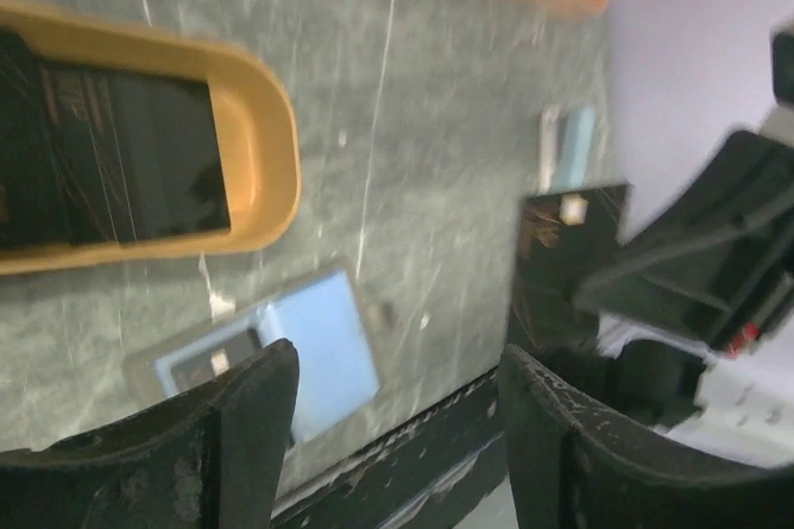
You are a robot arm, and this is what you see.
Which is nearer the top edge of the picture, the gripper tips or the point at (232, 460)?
the gripper tips
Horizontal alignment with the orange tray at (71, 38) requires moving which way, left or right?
left
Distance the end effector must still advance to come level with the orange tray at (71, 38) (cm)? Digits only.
14.0
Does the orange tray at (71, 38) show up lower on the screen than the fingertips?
no
